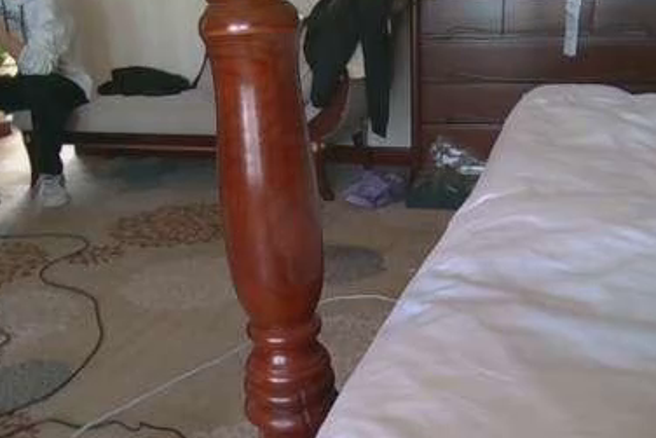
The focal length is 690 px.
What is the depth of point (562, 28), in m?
2.828
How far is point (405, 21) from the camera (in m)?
3.091
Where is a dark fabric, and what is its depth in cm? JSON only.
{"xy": [138, 81], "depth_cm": 370.3}
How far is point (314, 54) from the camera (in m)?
2.850
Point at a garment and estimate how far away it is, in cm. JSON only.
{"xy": [34, 14], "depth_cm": 298.2}
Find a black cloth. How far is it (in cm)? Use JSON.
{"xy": [351, 14], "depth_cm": 269.4}
